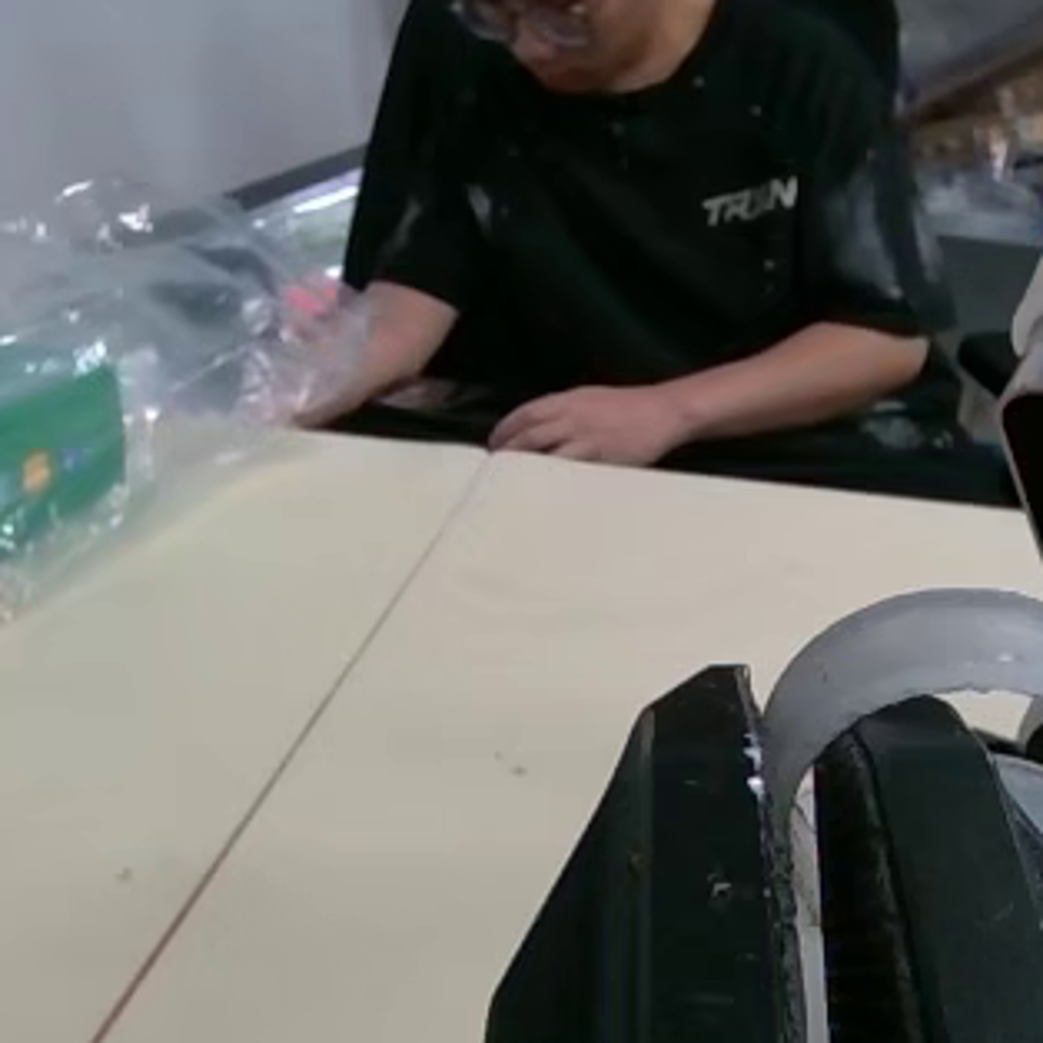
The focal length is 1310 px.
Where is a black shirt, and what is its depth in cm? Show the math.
Pixel: (689, 224)
Endpoints: (397, 236), (897, 146)
Span in the image = √((897 − 397)² + (236 − 146)²) = 508 px
Physical span ≈ 43.1 cm
Depth = focal length × physical span / span in the image = 1310 × 43.1 / 508 = 111.1 cm
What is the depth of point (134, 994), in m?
0.376
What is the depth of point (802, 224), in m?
1.073
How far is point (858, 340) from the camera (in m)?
1.082
